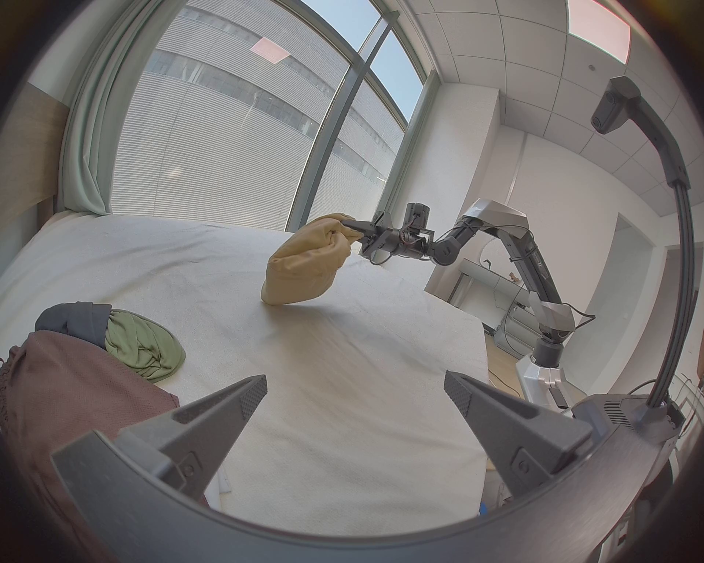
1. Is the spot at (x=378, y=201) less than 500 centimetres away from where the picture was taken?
Yes
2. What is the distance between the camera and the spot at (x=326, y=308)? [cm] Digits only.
54.0
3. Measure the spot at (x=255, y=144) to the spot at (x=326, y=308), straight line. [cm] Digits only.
123.3
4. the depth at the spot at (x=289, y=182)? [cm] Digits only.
135.9
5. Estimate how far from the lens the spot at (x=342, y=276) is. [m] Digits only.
0.861
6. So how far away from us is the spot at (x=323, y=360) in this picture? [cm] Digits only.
35.4
